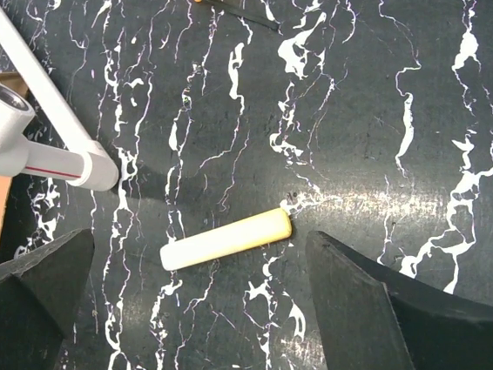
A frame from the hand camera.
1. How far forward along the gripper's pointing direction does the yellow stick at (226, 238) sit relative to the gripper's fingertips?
8.8 centimetres along the approach axis.
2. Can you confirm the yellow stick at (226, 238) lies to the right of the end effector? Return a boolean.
true
